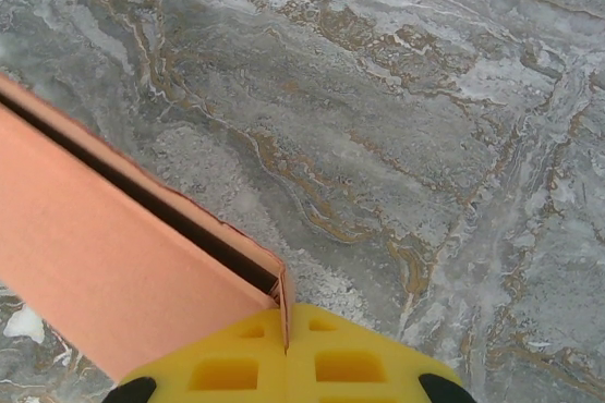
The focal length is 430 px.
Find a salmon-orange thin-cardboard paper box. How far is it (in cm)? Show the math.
Location: (132, 270)
Endpoints: (30, 305), (128, 159)
Size in pixels = √((128 − 30)² + (305 − 159)²) = 176 px
Real size ≈ 4.8 cm
Depth = focal length × real size / size in pixels = 430 × 4.8 / 176 = 11.7 cm
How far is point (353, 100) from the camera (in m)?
0.249
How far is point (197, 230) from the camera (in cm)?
11.9
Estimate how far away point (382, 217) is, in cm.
22.6
